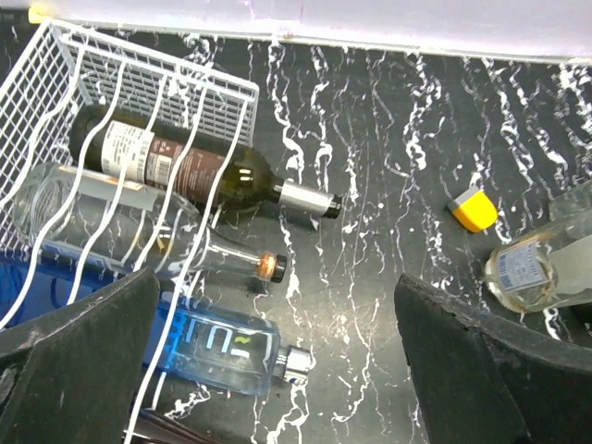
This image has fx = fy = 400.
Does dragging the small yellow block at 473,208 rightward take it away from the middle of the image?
yes

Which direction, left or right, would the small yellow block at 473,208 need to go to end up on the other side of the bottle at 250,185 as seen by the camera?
left

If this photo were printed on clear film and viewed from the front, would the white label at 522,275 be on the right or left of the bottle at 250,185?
right

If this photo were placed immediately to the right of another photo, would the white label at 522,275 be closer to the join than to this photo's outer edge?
no

